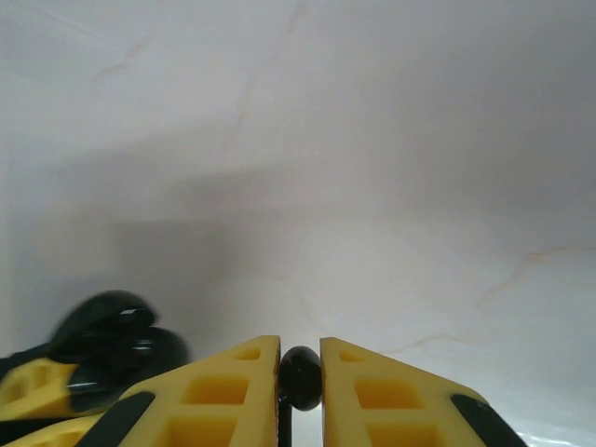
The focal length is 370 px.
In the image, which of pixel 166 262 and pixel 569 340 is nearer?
pixel 569 340

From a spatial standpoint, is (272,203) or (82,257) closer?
(272,203)

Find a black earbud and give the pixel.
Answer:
[300,377]

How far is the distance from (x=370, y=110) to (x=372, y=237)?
0.061m

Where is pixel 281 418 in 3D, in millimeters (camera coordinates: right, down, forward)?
(-4, 50, 93)

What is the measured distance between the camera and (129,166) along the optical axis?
269mm

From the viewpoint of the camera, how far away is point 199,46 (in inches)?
9.13

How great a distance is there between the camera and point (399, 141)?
6.70 inches

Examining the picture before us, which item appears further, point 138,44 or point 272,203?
point 138,44

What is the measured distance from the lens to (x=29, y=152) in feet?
1.131

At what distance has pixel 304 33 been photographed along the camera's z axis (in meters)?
0.194

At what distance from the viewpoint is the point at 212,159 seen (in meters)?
0.228

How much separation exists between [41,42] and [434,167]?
367 millimetres

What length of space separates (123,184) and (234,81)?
0.397 feet

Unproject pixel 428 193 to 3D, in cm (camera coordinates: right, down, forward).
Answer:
(5.9, -1.4, 16.4)

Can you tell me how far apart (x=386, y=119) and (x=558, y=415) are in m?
0.141

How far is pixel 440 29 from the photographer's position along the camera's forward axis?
0.525 ft

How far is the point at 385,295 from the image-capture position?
0.175m
